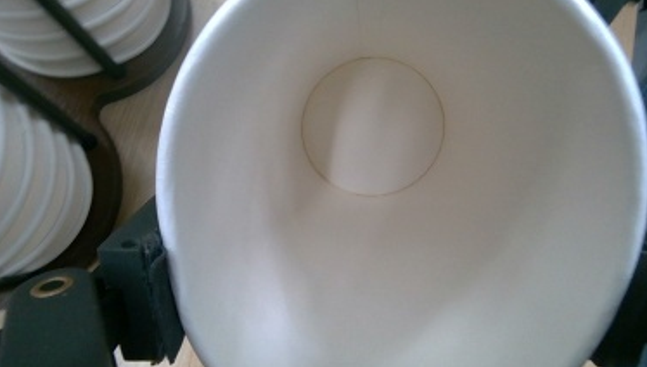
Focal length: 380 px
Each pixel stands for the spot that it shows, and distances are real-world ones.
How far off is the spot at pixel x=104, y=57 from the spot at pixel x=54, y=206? Straight line: 0.070 m.
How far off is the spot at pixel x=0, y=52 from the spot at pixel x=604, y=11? Straight line: 0.245 m.
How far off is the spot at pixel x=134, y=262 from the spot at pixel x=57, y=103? Straight line: 0.157 m.
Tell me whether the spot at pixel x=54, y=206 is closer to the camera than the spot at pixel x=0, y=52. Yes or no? Yes.
